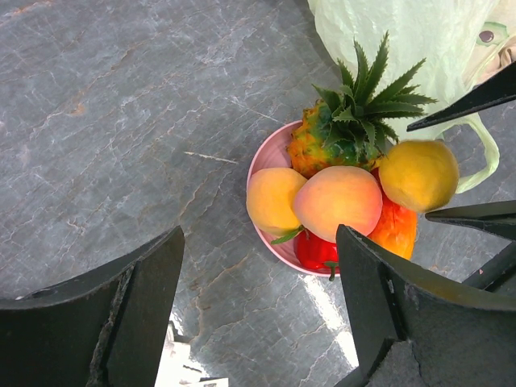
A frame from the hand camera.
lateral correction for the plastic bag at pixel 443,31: Right
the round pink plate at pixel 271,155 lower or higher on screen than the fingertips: Higher
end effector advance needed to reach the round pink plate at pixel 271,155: 0.21 metres
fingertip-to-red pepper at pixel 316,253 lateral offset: Right 0.06 metres
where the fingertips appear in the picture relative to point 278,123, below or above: Below
